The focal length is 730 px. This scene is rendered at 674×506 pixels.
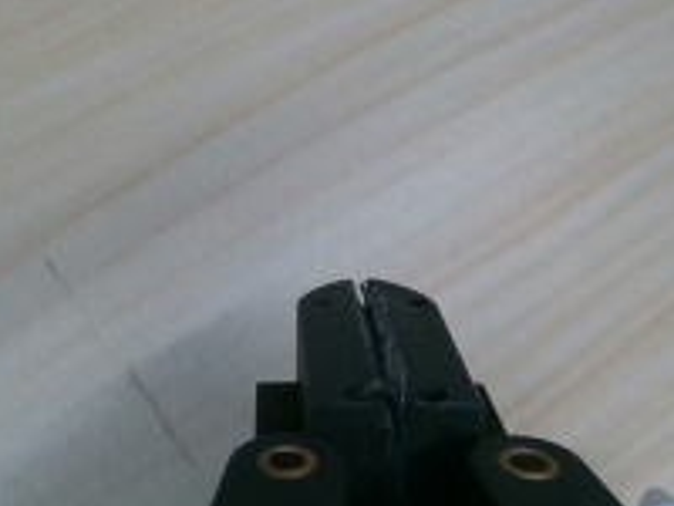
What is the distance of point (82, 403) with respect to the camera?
4.71 inches

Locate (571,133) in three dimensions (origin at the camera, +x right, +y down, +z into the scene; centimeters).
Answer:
(4.9, -2.5, 15.9)

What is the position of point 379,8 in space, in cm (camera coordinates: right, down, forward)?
(0.9, -5.4, 16.7)

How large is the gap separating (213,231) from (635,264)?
8.2 centimetres

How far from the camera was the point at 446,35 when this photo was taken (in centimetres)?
16.6

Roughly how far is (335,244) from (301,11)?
5.7 centimetres

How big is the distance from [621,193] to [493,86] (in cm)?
3.5

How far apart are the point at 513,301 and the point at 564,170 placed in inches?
1.30

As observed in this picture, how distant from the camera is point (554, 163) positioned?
15.5cm

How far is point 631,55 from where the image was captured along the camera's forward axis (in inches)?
6.73

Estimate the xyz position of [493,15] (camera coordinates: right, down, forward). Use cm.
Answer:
(3.5, -5.4, 17.1)

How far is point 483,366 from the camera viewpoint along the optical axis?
0.436 ft

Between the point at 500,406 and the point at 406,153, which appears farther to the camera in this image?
the point at 406,153

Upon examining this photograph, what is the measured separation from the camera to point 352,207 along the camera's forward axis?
0.143 metres

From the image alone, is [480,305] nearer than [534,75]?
Yes

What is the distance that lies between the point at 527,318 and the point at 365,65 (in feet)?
0.208

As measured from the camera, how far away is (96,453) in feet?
0.382

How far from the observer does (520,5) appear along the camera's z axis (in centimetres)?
17.3

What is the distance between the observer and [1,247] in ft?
0.425
